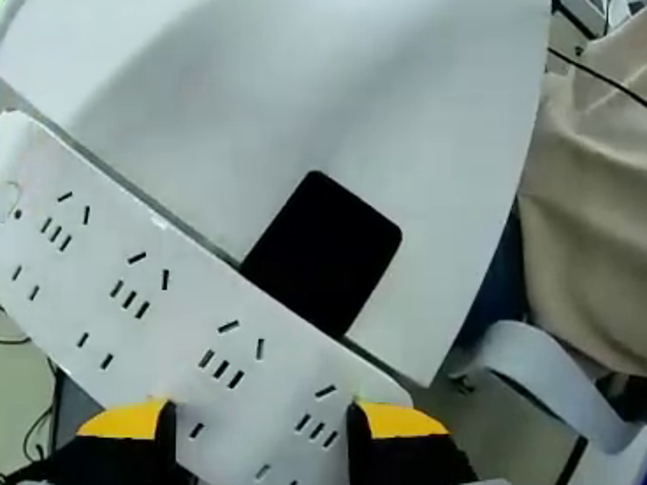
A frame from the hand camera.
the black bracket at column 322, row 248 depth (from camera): 150 millimeters.
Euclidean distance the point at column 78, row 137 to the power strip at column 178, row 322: 100 millimeters.
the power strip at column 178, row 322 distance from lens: 120 millimeters.
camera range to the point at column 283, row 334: 127 millimeters.
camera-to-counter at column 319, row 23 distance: 181 millimeters.
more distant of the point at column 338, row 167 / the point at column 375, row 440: The point at column 338, row 167.
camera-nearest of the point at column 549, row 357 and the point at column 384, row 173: The point at column 384, row 173.
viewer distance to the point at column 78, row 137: 138 millimeters.
